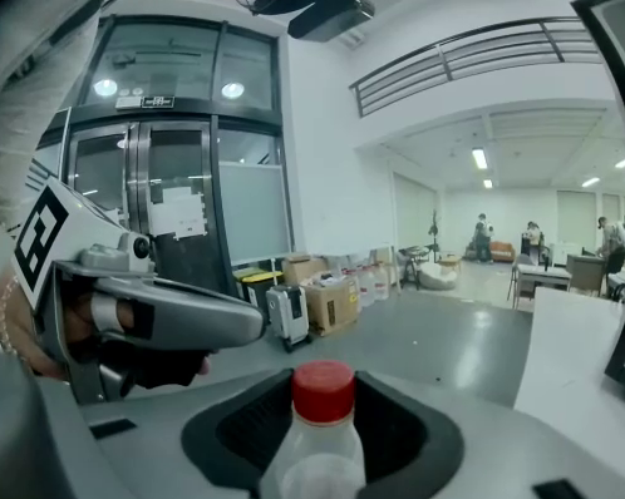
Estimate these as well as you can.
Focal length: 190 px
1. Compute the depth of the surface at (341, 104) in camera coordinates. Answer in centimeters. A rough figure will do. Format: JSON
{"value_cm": 283}
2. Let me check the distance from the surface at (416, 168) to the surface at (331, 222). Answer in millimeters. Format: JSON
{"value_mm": 3354}
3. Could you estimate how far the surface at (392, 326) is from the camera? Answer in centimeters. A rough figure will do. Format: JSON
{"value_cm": 172}
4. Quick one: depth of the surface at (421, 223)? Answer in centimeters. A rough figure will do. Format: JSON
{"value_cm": 494}
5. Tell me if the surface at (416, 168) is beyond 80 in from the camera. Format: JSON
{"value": true}
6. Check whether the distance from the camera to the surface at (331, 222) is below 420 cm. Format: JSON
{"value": true}
